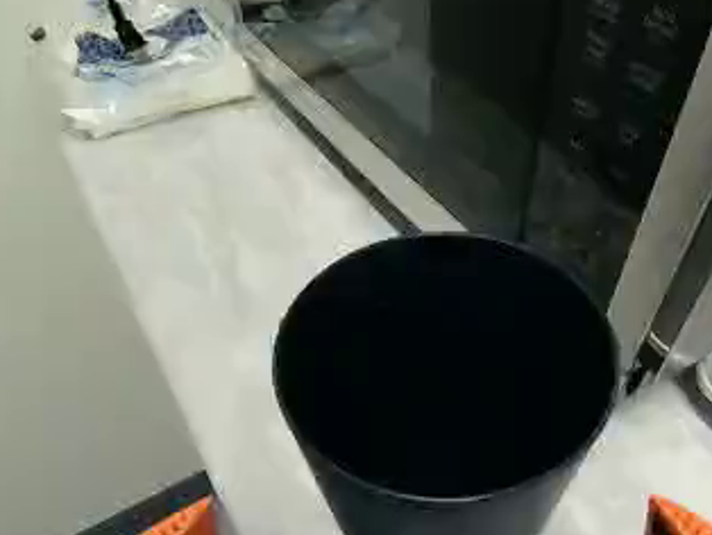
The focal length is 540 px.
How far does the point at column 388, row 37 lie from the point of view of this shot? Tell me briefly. Looks like 341 mm.
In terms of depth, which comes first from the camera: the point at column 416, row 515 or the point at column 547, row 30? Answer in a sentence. That's the point at column 416, row 515.
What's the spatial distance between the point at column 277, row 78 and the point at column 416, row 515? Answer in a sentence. It's about 497 mm.
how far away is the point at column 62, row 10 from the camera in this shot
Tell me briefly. About 660 mm.
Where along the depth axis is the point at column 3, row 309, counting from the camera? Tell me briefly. Roughly 806 mm.
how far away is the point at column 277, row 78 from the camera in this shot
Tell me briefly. Roughly 555 mm.
